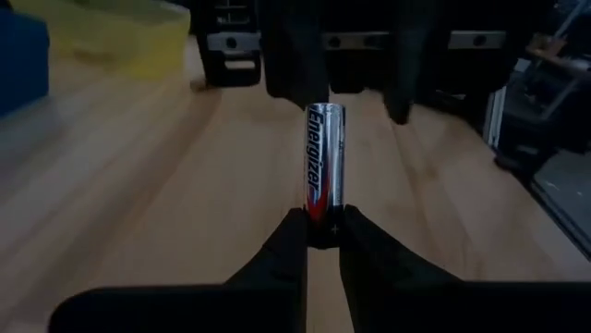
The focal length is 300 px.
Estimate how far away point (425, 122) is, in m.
0.543
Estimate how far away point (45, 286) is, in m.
0.160
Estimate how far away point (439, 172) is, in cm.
40.4
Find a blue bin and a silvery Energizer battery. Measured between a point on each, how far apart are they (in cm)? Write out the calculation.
Blue bin: at (23, 30), depth ≈ 26.3 cm
Silvery Energizer battery: at (325, 114), depth ≈ 9.7 cm
Gap in the image plane ≈ 27.3 cm
Depth gap = 26.3 - 9.7 = 16.6 cm
Total distance = √(gap in the image plane² + depth gap²) = √(27.3² + 16.6²) = 32.0 cm
